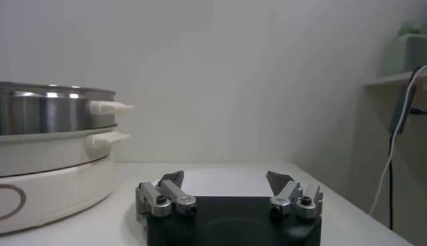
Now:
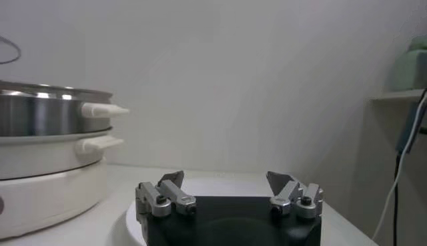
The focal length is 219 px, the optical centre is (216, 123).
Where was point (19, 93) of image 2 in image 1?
[30, 93]
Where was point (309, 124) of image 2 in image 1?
[306, 112]
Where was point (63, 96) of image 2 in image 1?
[71, 95]
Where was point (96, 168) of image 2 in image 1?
[105, 162]
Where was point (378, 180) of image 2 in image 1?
[375, 163]
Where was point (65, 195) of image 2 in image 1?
[78, 188]
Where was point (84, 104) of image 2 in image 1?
[91, 102]
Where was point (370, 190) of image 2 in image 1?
[367, 173]
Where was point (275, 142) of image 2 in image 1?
[274, 131]
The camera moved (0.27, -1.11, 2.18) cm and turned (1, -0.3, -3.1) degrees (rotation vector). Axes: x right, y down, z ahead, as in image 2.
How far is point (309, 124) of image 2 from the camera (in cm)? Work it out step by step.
In image 1: (306, 112)
Lens distortion: small
With the camera's turn undone = (306, 112) rotated by (-1, 0.3, 3.1) degrees = (308, 121)
Disparity in y = 121 − 124 = -3 px, too small to triangulate
Estimated depth ≈ 74.0 cm
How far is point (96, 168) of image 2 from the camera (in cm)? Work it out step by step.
In image 1: (105, 162)
Lens distortion: small
With the camera's turn undone = (105, 162) rotated by (-1, 0.3, 3.1) degrees = (104, 160)
Disparity in x = 104 − 96 = 8 px, too small to triangulate
Estimated depth ≈ 41.1 cm
